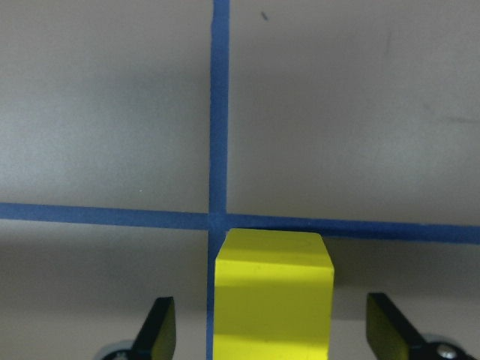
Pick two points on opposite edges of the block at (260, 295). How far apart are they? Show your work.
Actual size ~ 4.8 cm
Endpoints: (215, 294), (331, 297)
Size in the image = sqrt((331 - 215)**2 + (297 - 294)**2) = 116 px
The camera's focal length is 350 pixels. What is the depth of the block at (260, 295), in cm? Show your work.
Distance = focal length * actual size / size in the image = 350 * 4.8 / 116 = 14.5 cm
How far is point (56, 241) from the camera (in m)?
0.21
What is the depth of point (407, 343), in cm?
11.1
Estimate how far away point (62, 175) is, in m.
0.20
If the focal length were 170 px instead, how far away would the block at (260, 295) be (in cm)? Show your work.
Distance = focal length * actual size / size in the image = 170 * 4.8 / 116 = 7.0 cm
